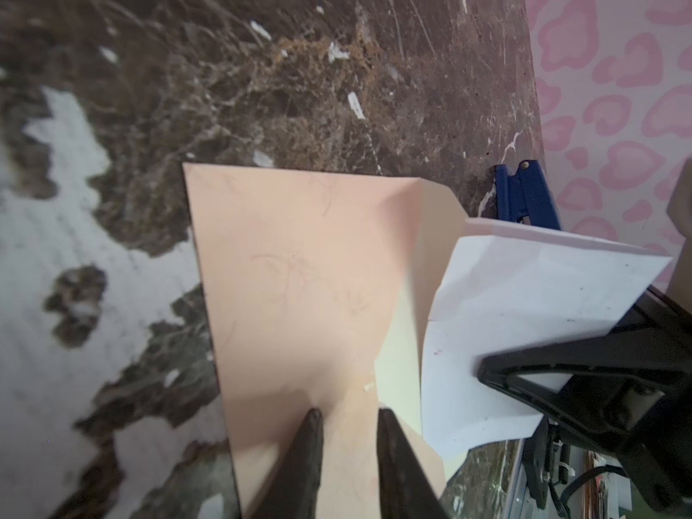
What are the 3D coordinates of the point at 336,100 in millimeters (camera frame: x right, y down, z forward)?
(-4, -59, 116)

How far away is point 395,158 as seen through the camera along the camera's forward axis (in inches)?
5.71

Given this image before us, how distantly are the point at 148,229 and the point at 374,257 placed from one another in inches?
3.21

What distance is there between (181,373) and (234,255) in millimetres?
30

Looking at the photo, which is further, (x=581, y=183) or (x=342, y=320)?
(x=581, y=183)

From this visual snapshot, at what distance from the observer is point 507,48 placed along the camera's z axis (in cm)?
32.6

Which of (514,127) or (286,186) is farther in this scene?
(514,127)

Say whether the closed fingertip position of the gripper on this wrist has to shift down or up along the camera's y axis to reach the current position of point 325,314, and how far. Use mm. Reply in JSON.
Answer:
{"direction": "up", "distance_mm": 33}

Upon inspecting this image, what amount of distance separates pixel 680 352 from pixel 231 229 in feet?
0.604

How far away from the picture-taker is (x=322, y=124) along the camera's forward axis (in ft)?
0.360

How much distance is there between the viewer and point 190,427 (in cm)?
7.2

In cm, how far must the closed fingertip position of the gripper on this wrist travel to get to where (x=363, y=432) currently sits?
2.6

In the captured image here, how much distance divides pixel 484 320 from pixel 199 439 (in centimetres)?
12.5

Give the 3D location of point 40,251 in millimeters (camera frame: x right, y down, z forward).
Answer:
(-57, -1, 55)

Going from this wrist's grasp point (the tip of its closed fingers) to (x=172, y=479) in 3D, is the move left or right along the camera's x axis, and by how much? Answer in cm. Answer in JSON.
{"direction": "left", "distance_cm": 4.0}

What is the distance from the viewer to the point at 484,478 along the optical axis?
0.690ft

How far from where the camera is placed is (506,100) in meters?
0.309

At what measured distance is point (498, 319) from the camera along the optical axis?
140 mm

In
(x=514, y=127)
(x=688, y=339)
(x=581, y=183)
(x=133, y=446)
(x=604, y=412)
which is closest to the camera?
(x=133, y=446)

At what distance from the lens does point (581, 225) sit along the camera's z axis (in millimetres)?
530

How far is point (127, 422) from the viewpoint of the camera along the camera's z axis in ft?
0.207

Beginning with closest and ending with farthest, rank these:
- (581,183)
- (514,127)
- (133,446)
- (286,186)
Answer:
1. (133,446)
2. (286,186)
3. (514,127)
4. (581,183)

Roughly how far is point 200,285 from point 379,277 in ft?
0.239

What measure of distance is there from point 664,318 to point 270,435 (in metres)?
0.183

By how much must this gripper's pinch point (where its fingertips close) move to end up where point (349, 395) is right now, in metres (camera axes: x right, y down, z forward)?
(0.001, -0.002, 0.016)

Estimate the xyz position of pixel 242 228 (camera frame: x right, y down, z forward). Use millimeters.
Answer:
(-30, -8, 84)
